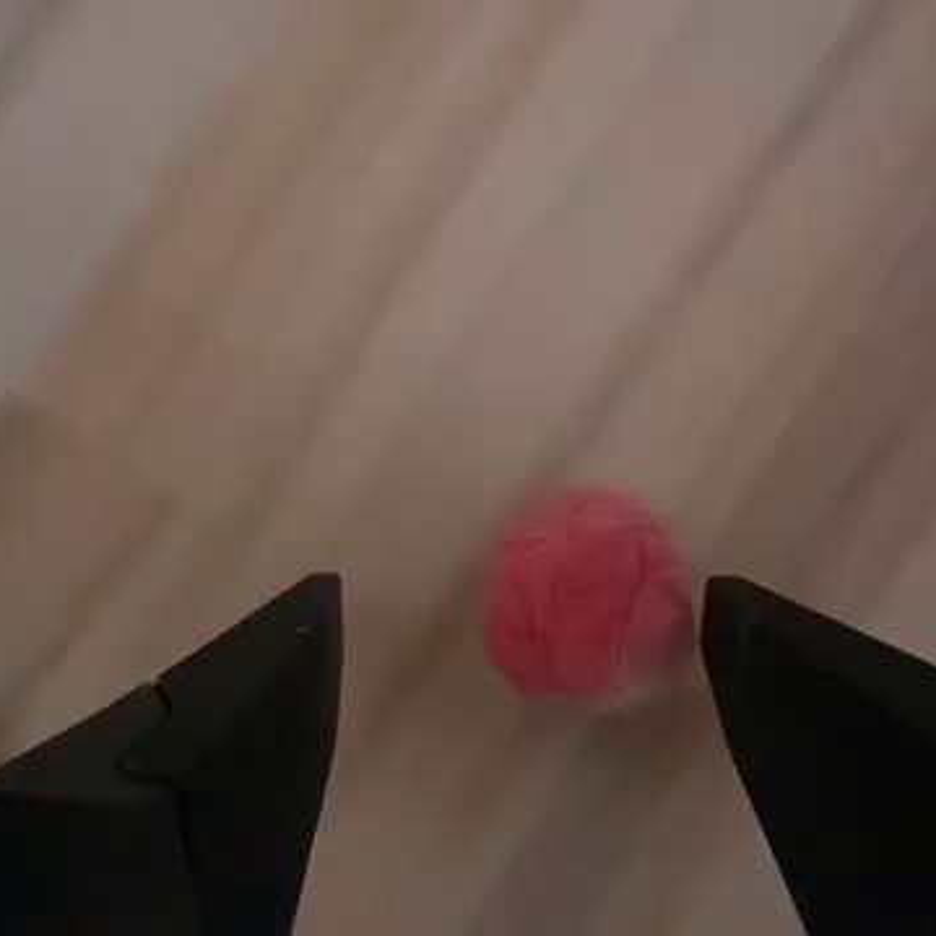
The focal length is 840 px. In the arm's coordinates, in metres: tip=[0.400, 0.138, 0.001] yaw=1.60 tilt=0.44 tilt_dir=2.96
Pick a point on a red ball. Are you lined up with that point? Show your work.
Red ball: at (586, 599)
Going straight down, the gripper lands at: (525, 623)
Gap right in the picture ≈ 0.006 m
Gap up in the picture ≈ 0.004 m
Picture right, in the arm's axes = (cos(yaw), sin(yaw)) = (cos(1.60), sin(1.60)) = (-0.029, 1.000)
Picture up, in the arm's axes = (-sin(yaw), cos(yaw)) = (-1.000, -0.029)
Move = gap right * picture right + gap up * picture up = 0.006 * (-0.029, 1.000) + 0.004 * (-1.000, -0.029) = (-0.004, 0.006) m
Target = tip + move = (0.400, 0.138) + (-0.004, 0.006) = (0.396, 0.144) m
Length of the move = sqrt((-0.004)^2 + 0.006^2) = 0.007 m
Lined up (within 0.02 m)? 0.007 < 0.02, so yes
